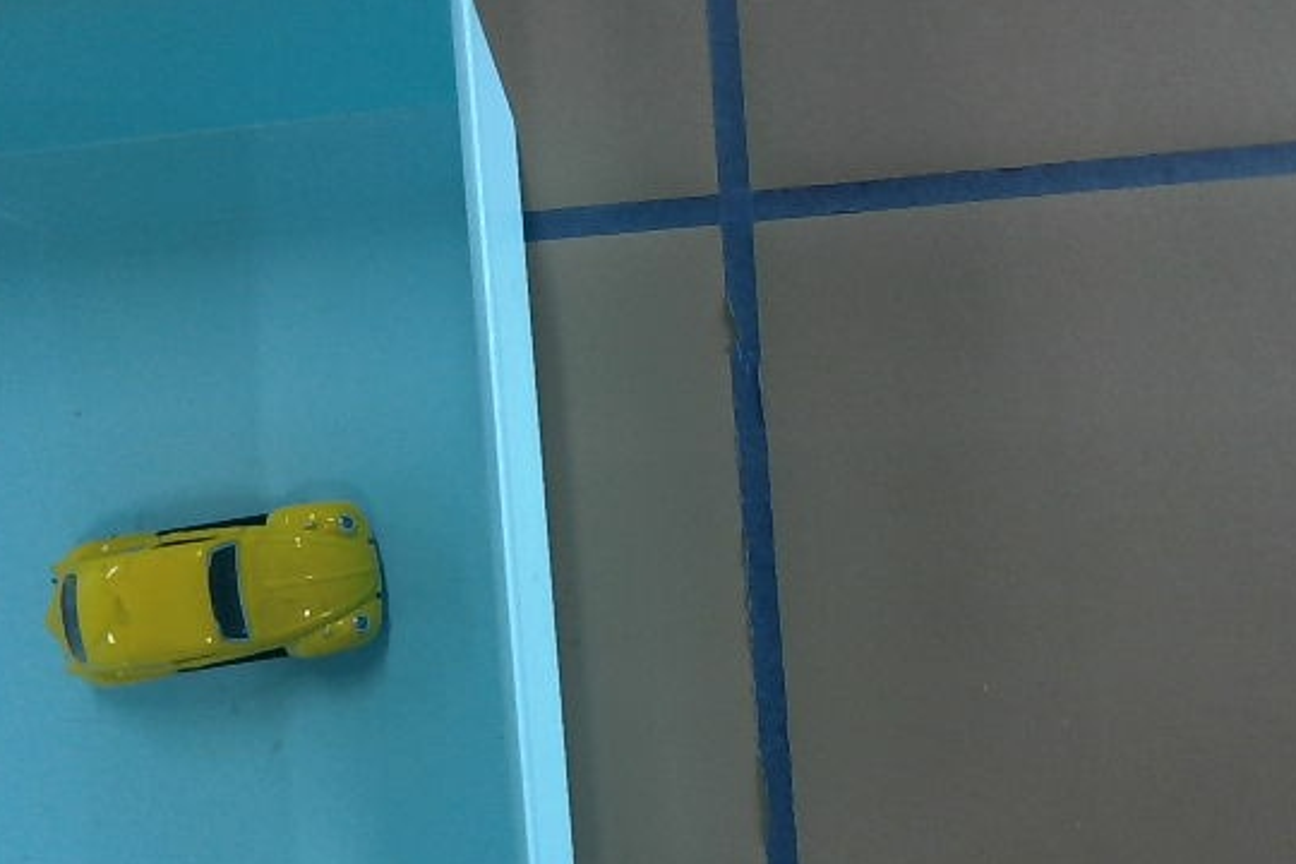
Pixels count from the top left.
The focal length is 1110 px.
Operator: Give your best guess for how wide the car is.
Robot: 4.5 cm
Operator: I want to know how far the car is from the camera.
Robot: 34.7 cm
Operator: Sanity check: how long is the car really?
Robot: 10.4 cm
